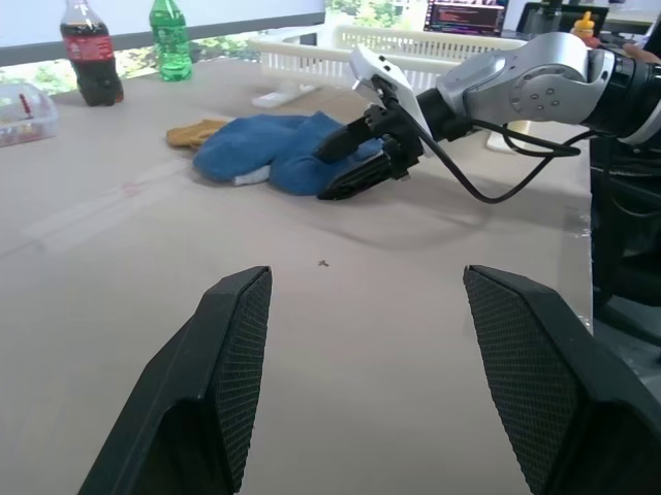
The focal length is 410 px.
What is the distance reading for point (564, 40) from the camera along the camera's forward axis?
0.992ft

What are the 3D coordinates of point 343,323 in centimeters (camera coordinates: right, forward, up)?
(0.7, 23.6, -4.1)

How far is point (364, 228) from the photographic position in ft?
1.069

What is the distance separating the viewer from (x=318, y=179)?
1.243 ft

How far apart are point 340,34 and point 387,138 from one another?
17.64 inches

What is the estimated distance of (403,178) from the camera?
0.400 meters

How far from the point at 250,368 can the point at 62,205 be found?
0.345m

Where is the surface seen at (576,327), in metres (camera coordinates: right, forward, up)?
(0.042, 0.070, -0.013)

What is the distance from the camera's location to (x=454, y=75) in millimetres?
344

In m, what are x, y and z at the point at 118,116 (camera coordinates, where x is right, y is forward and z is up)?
(-0.287, 0.542, 0.184)

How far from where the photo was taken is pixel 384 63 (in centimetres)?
32.1

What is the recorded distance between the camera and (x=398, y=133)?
0.338 meters

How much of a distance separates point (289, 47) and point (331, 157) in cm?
20.9

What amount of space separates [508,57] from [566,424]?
1.116 ft

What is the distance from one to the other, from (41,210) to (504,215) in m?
0.395

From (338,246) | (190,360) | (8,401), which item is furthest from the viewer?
(338,246)

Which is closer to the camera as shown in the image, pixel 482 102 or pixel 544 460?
pixel 544 460

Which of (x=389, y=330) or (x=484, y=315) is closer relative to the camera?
(x=484, y=315)

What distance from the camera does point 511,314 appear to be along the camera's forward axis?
7.7 cm

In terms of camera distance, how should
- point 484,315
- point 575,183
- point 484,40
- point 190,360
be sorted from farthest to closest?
point 484,40 > point 575,183 > point 484,315 > point 190,360

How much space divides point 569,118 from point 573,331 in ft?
1.038

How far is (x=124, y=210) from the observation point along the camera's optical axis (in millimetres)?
339

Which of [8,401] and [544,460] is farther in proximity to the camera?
[8,401]
